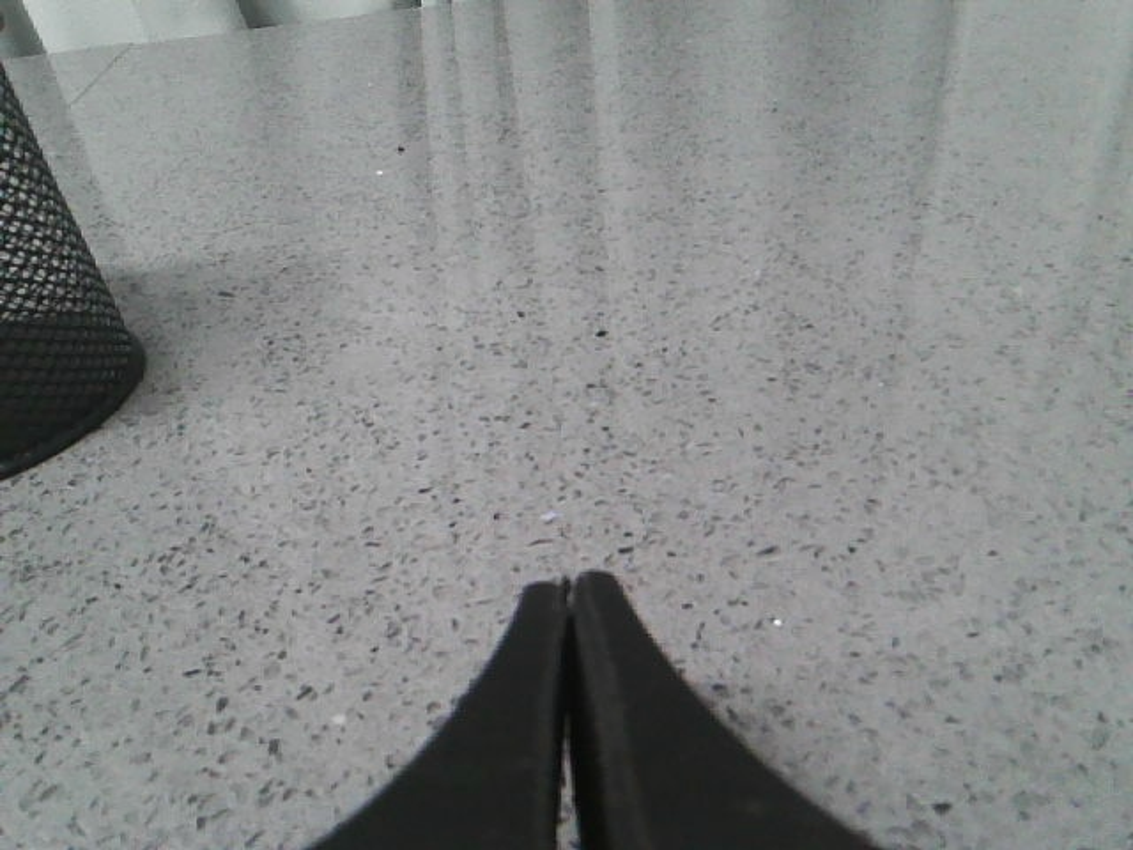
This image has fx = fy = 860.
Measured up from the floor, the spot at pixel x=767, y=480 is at 0.0 inches.
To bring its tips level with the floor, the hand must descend 1.3 inches.
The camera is 5.1 inches above the floor.
